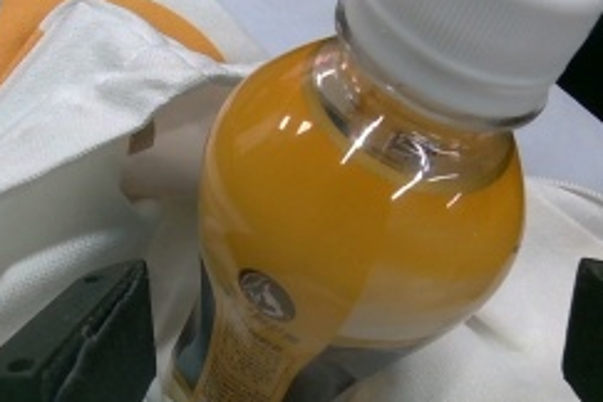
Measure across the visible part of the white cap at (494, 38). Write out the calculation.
Actual size ≈ 2.8 cm
Edges: (351, 38), (584, 38)
Size in the image = 584 − 351 = 233 px
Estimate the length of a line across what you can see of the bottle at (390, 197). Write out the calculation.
Actual size ≈ 5.4 cm
Edges: (211, 131), (516, 243)
Size in the image = √((516 − 211)² + (243 − 131)²) = 325 px
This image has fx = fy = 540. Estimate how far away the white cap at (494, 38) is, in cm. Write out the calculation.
Distance = focal length × actual size ÷ size in the image = 540 × 2.8 ÷ 233 = 6.5 cm
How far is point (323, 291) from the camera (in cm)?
8.1
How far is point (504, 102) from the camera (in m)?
0.067
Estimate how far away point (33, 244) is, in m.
0.132
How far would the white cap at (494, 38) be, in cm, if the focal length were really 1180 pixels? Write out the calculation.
Distance = focal length × actual size ÷ size in the image = 1180 × 2.8 ÷ 233 = 14.2 cm
